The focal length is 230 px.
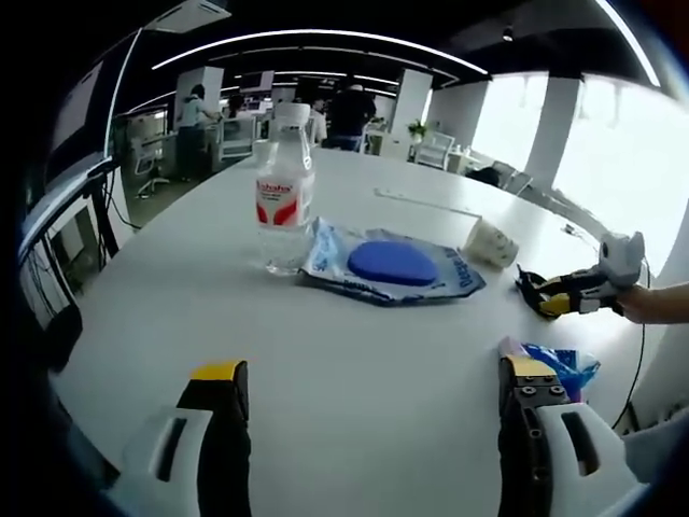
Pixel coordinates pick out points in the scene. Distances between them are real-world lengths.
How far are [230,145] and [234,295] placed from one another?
2.817m

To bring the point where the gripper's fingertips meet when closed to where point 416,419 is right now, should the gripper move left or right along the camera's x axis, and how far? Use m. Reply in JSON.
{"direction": "right", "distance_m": 0.040}

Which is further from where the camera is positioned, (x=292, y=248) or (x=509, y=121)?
(x=509, y=121)

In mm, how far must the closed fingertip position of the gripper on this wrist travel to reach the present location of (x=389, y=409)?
64

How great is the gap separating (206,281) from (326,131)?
2.600m

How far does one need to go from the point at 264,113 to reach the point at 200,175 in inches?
51.27

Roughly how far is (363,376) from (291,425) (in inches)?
2.75

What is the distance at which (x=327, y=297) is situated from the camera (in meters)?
0.230

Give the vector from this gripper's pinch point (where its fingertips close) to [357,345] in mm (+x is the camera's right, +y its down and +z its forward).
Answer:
(-5, 19, 66)

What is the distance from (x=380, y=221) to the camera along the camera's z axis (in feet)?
1.310

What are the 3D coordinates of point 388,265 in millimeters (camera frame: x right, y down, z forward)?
(26, 0, 273)

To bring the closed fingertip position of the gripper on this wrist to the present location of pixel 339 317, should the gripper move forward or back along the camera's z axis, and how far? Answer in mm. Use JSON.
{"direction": "forward", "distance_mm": 88}

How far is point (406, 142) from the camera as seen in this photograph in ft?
9.383

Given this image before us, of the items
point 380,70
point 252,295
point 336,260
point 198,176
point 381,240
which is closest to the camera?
point 252,295

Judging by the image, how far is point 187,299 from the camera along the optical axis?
7.17 inches

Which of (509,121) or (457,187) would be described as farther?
(509,121)

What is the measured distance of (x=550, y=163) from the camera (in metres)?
1.942

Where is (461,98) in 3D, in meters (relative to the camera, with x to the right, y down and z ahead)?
(2.153, -3.798, 3.825)

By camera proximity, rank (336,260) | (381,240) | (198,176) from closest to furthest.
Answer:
(336,260)
(381,240)
(198,176)

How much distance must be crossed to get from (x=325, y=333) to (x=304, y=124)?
0.188 meters

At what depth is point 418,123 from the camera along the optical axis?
3.189m

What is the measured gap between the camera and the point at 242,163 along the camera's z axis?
614 millimetres

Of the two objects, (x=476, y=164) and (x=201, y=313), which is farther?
(x=476, y=164)

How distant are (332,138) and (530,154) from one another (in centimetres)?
267.6

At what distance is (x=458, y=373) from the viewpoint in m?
0.179

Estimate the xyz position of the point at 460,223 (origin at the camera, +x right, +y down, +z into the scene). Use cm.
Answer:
(20.9, -9.4, 47.3)

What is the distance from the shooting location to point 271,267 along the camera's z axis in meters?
0.237
